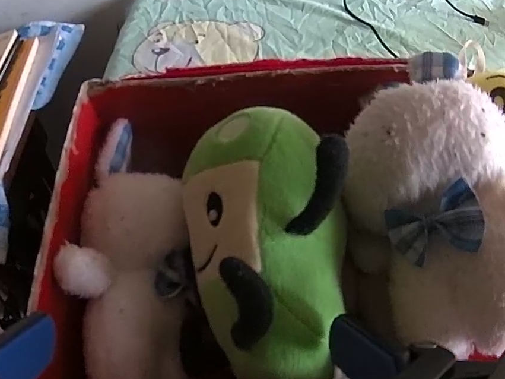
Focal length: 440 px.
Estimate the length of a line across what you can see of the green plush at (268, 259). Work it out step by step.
True span ~ 6.1 cm
Edges: (192, 259), (342, 259)
Span in the image = 342 - 192 = 150 px
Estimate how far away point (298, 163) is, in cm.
16.9
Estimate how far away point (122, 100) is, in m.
0.255
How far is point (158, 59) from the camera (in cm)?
47.8
